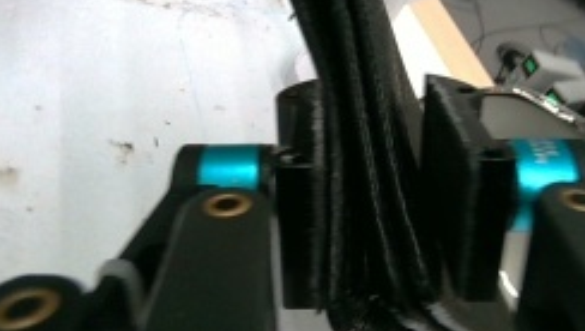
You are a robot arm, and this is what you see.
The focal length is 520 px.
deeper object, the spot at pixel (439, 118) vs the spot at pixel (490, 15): The spot at pixel (490, 15).
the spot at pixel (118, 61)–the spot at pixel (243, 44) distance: 7.9 cm.
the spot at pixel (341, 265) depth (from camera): 9.5 cm.
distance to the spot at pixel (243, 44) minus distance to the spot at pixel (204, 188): 24.2 cm.
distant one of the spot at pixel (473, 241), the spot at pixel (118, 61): The spot at pixel (118, 61).
